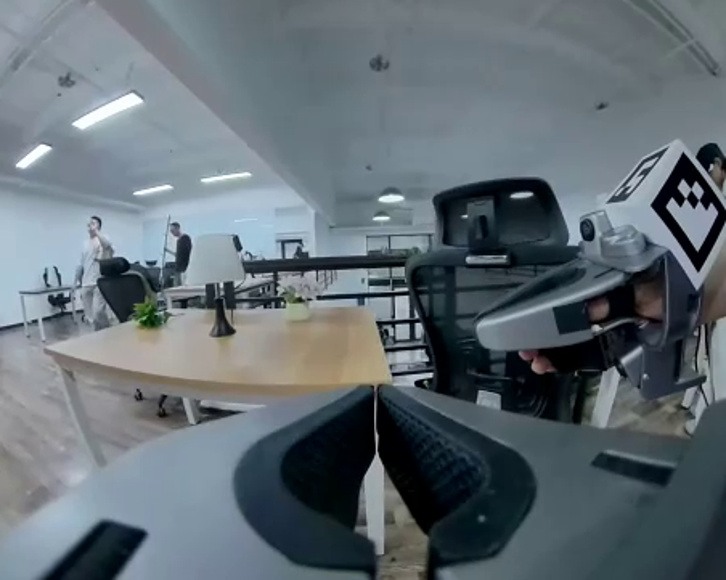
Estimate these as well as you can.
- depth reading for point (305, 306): 1.083 meters.
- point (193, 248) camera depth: 0.787 meters.
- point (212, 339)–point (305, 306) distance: 0.412 meters.
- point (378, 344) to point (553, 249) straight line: 0.545 meters.
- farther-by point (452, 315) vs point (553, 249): 0.234 meters.
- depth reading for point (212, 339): 0.820 meters.
